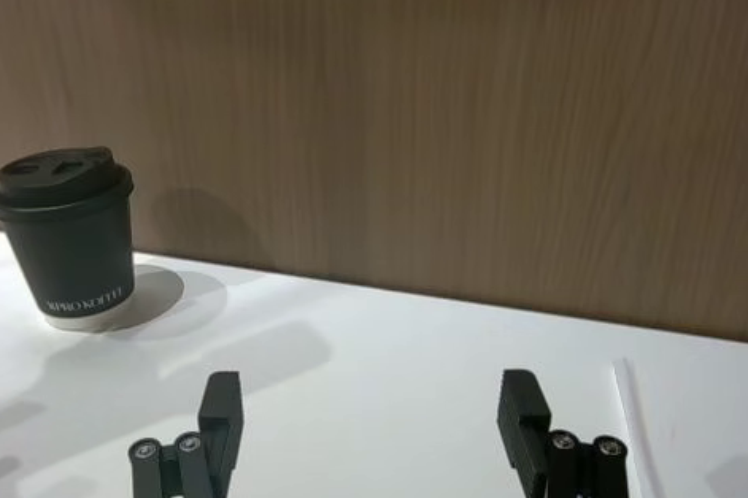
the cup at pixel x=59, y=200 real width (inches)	3
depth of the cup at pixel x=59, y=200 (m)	0.37
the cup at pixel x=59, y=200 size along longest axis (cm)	12
